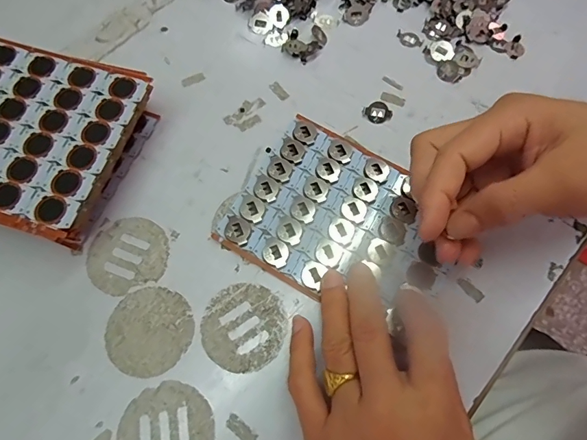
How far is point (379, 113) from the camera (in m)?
0.305
